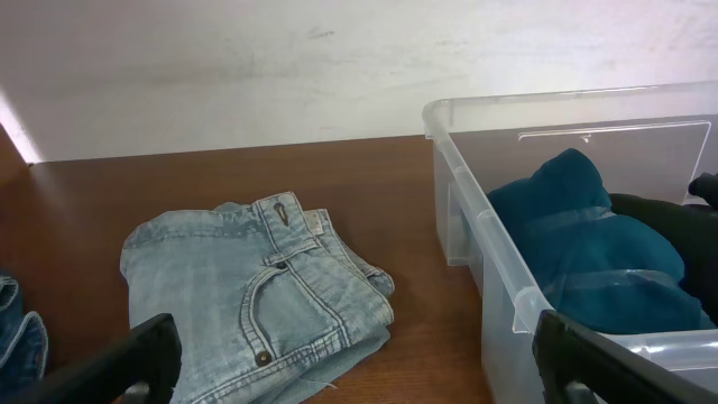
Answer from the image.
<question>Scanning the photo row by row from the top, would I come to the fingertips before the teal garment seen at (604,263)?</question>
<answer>no</answer>
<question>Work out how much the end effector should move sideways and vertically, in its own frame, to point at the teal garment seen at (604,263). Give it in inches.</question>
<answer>right by 6.7 inches, down by 3.0 inches</answer>
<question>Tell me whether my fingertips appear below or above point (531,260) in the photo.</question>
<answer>below</answer>
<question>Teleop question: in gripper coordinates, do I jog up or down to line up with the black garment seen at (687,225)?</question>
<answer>down</answer>
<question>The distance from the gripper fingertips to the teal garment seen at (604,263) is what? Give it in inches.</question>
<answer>9.1 inches</answer>
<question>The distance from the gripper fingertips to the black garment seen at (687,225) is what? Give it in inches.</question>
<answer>12.9 inches</answer>
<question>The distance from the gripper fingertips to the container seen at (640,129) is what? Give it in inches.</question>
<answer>15.6 inches</answer>
